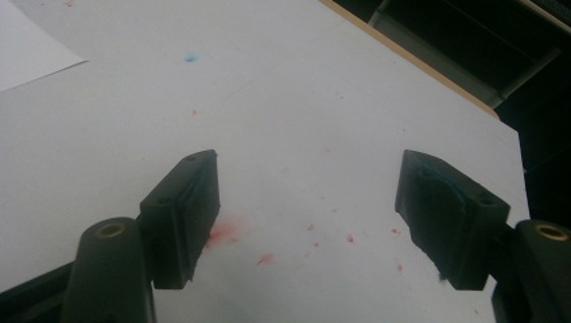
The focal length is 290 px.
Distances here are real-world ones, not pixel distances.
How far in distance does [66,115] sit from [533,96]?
1793 mm

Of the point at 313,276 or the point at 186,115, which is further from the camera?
the point at 186,115

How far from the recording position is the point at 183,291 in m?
0.130

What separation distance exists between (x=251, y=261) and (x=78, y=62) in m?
0.166

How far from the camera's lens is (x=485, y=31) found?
139.4 cm

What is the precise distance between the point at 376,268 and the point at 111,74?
0.684 feet

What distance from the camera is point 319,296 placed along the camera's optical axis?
5.99 inches

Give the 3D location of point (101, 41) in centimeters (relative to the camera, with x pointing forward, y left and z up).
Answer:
(20.5, 13.0, 8.5)

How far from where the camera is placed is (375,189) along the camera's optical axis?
0.718 feet

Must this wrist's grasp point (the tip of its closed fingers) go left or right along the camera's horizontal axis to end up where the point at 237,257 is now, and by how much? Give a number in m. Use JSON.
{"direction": "left", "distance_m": 0.033}

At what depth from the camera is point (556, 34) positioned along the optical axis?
3.670 feet

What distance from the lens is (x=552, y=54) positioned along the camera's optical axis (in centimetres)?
126.1

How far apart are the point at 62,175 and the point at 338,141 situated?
0.591ft

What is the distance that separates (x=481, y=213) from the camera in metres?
0.069

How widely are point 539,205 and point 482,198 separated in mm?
1548

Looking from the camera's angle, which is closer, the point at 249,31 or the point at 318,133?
the point at 318,133

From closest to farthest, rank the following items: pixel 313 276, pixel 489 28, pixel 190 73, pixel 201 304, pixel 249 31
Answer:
pixel 201 304 < pixel 313 276 < pixel 190 73 < pixel 249 31 < pixel 489 28

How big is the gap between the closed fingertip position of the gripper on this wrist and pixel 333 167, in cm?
10.7

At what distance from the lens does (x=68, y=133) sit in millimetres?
154

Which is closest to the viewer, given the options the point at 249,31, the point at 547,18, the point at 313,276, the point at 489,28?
the point at 313,276

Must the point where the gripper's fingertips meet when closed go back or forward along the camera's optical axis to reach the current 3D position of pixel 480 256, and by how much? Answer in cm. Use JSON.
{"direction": "back", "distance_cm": 4.0}

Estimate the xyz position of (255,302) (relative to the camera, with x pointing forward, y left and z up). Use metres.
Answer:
(0.138, 0.014, -0.067)

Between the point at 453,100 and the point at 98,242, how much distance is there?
1.401 feet

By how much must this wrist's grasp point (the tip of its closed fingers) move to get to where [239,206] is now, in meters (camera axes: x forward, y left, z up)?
(0.054, 0.035, -0.019)

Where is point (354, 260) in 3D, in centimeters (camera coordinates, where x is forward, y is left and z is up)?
(17.4, -4.1, -5.9)

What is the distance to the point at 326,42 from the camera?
1.121 feet
